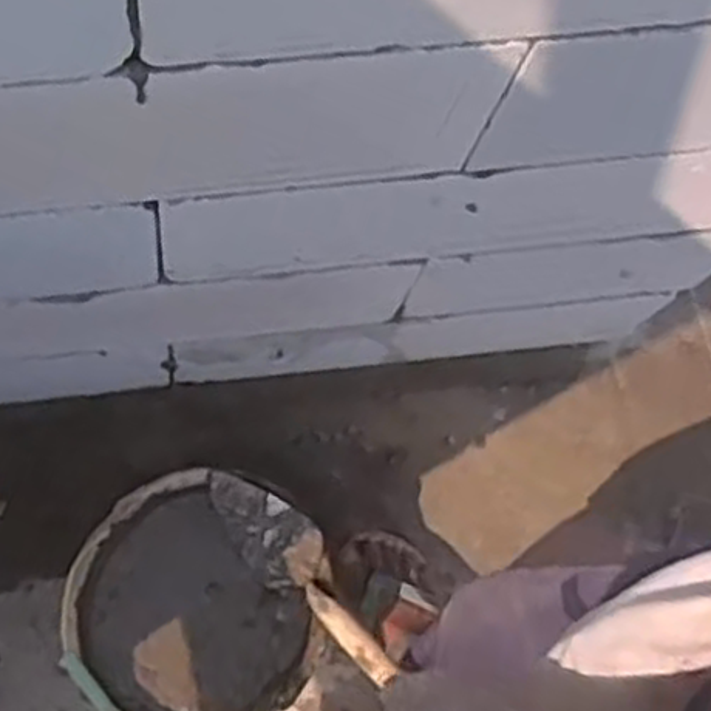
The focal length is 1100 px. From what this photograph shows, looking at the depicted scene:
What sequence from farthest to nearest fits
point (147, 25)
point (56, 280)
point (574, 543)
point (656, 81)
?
1. point (574, 543)
2. point (56, 280)
3. point (656, 81)
4. point (147, 25)

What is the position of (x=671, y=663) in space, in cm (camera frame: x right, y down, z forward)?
(12.7, 12.5, 47.7)

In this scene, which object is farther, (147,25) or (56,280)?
(56,280)

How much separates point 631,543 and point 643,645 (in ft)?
3.193

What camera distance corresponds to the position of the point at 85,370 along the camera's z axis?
1268mm

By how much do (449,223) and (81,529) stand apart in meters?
0.651

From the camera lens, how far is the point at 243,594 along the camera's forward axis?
1.194 meters

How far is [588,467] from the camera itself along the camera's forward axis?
1.440 metres

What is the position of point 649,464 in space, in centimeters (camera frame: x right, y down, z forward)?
(36.6, 13.4, 144.9)

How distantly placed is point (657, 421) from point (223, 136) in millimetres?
899

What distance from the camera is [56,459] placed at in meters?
1.352

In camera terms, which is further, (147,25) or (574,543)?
(574,543)

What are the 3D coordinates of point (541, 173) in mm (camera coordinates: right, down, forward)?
(147, -147, 897)

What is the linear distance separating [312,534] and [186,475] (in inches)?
5.88

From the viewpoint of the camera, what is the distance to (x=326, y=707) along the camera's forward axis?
1340 mm

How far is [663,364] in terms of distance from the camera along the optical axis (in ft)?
4.921

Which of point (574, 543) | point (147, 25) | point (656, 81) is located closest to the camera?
point (147, 25)

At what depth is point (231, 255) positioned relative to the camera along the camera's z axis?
3.230 ft

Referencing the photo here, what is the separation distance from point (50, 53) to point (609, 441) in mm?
1015

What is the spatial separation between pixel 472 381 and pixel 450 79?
0.780 m

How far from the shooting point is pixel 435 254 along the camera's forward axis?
3.476ft

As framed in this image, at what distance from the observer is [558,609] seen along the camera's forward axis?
79.6cm
